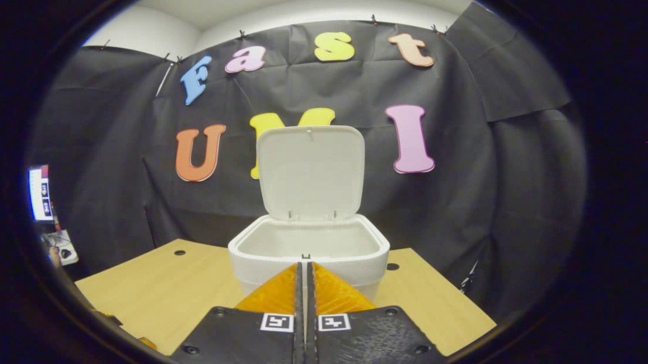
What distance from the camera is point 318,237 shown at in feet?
1.147

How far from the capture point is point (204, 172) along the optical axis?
70.8 cm

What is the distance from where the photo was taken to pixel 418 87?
0.613 metres

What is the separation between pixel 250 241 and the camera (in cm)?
25.4

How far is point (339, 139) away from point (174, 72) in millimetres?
1313

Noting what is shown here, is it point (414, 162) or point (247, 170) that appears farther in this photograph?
point (247, 170)

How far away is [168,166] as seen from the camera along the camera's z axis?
699 mm

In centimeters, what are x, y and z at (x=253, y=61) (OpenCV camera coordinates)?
(-33.8, -69.9, 71.0)

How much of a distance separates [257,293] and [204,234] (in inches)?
32.97

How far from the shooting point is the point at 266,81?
70.6 centimetres

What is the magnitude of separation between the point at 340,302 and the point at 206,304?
50.0 cm

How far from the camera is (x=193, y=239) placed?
720 mm

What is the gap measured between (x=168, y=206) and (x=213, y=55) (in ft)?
3.401

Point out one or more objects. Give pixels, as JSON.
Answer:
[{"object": "white bin", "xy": [308, 252]}]

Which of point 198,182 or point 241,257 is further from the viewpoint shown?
point 198,182

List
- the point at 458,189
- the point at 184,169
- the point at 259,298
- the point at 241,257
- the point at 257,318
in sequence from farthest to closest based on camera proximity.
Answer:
the point at 184,169 > the point at 458,189 > the point at 241,257 > the point at 259,298 > the point at 257,318

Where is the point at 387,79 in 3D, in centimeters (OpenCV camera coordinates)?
(28.0, -48.5, 64.4)

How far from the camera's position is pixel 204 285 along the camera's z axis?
0.408 meters
